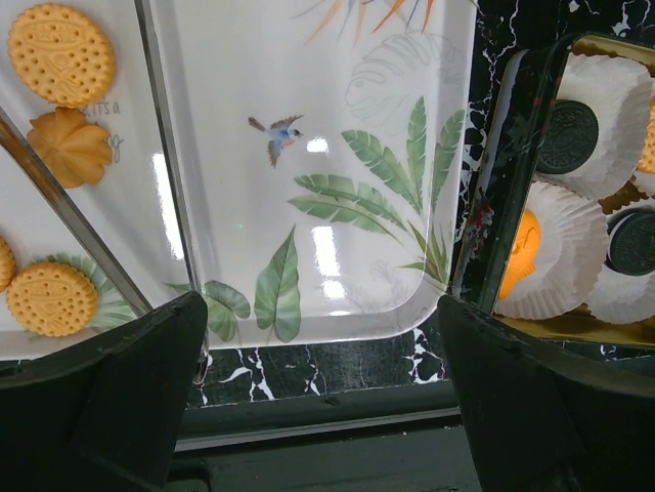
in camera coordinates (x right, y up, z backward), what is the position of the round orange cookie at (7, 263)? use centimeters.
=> (-18.4, -0.8, -22.6)
